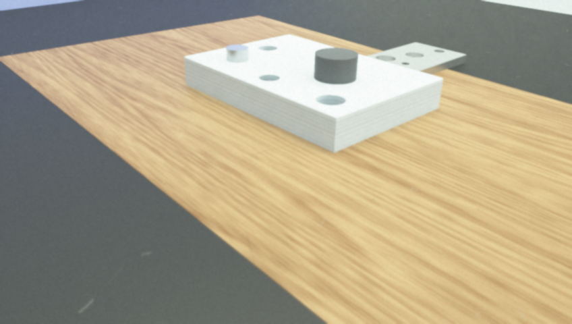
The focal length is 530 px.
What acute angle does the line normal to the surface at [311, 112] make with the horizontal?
1 deg
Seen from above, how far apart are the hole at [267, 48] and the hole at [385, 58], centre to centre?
12 cm
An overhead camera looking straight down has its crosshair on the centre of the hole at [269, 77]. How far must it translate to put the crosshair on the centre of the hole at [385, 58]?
16 cm
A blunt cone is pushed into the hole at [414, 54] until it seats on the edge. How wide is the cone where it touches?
2 cm
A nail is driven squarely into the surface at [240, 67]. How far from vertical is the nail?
0 deg
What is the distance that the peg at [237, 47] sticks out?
1 cm
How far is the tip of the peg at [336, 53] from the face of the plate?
2 cm
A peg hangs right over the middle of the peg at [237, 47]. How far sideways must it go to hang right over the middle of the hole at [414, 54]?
19 cm
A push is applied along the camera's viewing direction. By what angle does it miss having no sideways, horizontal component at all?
63 deg
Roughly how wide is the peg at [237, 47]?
2 cm
